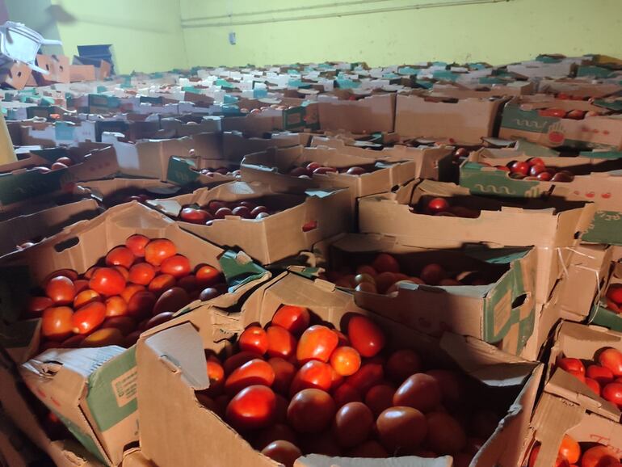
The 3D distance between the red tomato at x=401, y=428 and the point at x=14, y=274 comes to 72.8cm.
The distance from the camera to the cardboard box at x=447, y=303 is 89.0cm.
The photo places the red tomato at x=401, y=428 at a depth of 76.8cm.
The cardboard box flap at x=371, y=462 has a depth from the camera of 63.9cm.
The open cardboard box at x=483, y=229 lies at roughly 113.2cm from the camera.
